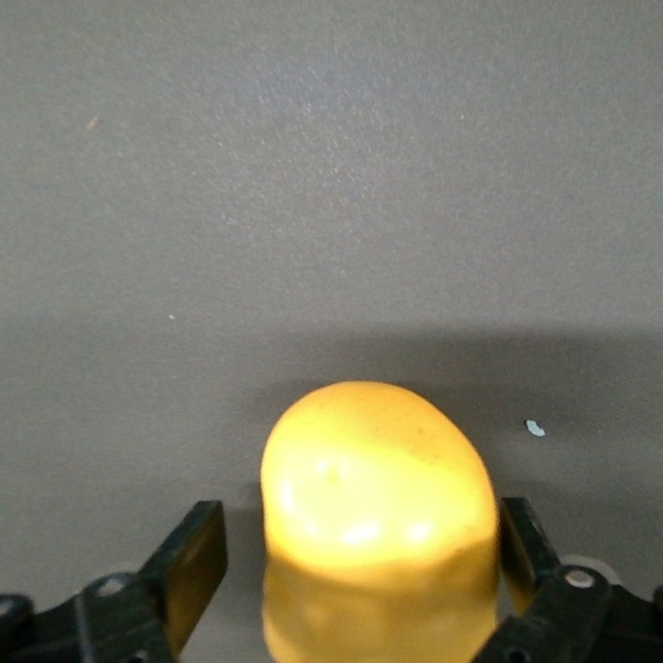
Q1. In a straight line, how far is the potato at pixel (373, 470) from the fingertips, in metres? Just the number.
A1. 0.052

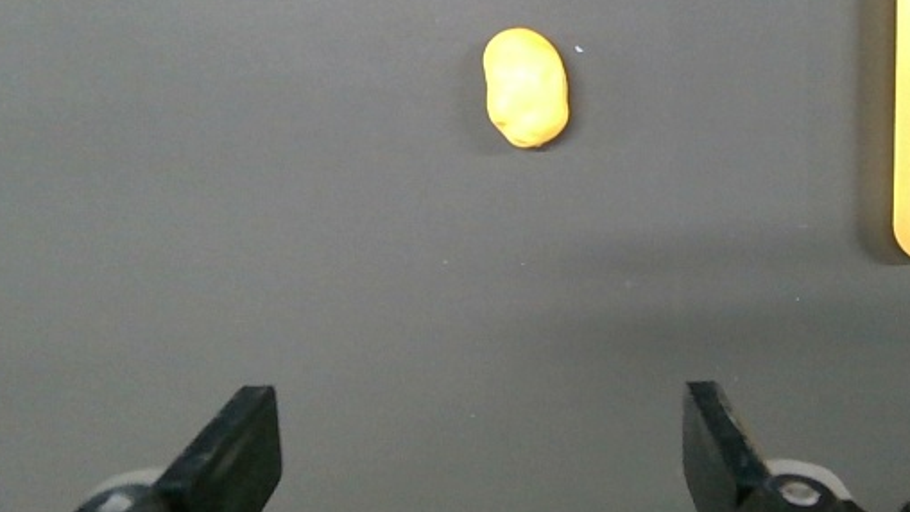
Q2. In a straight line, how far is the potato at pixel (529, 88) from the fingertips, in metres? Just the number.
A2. 0.387

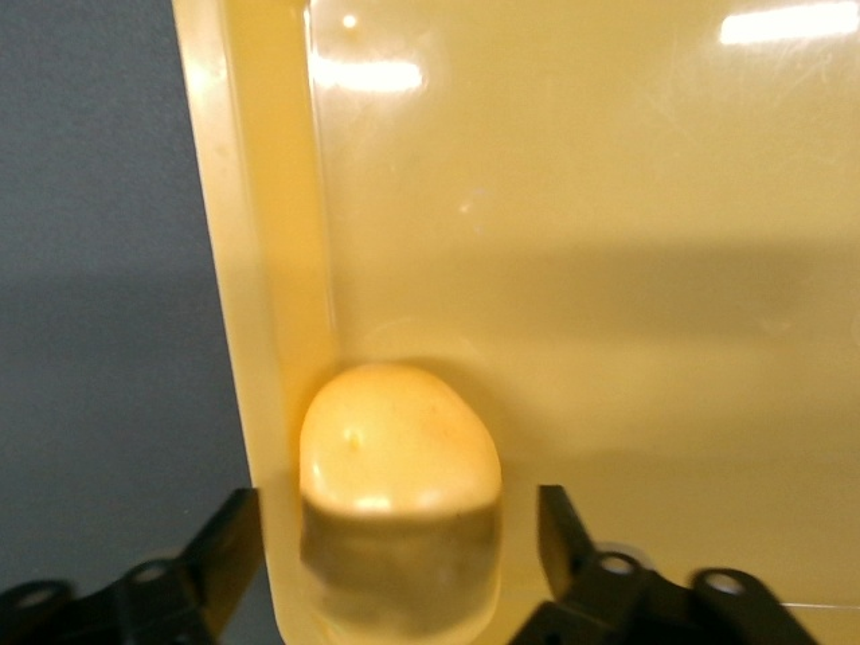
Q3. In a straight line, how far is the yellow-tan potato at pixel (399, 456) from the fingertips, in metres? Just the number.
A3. 0.034

